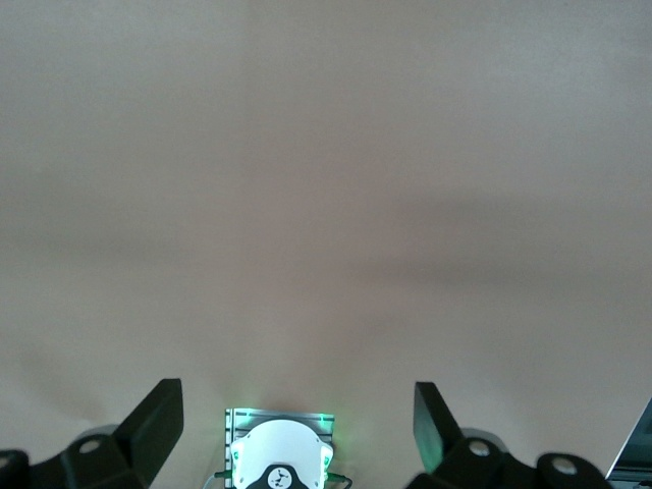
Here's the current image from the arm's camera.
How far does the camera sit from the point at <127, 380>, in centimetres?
The point at <127, 380> lies at roughly 66.7 cm from the camera.
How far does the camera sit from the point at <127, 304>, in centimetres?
The point at <127, 304> lies at roughly 61.3 cm from the camera.
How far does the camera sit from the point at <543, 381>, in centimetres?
The point at <543, 381> lies at roughly 70.0 cm from the camera.
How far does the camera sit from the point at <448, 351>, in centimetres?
The point at <448, 351> lies at roughly 66.8 cm from the camera.
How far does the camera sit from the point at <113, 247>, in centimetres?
The point at <113, 247> lies at roughly 57.8 cm from the camera.
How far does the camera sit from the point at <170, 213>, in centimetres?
The point at <170, 213> lies at roughly 56.3 cm from the camera.
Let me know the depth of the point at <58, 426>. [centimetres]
From where the picture was taken, the point at <58, 426> is about 69.7 cm away.
